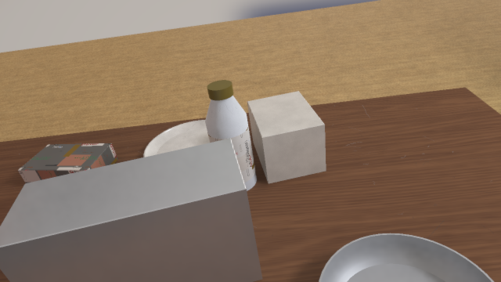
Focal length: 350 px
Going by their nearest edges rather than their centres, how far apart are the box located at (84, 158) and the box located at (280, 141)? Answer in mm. About 227 millimeters.
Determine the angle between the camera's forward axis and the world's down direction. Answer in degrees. About 58 degrees.
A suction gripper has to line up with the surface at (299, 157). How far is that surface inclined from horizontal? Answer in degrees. About 90 degrees.
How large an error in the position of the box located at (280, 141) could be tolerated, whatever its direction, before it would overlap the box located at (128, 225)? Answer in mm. About 71 millimeters.
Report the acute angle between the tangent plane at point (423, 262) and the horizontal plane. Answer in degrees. About 46 degrees.
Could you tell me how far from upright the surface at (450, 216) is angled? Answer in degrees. About 90 degrees.
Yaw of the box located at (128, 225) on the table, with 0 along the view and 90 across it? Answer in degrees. About 83 degrees.
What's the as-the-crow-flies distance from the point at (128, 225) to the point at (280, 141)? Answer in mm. About 222 millimeters.
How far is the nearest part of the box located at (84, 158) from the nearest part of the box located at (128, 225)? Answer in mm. About 144 millimeters.
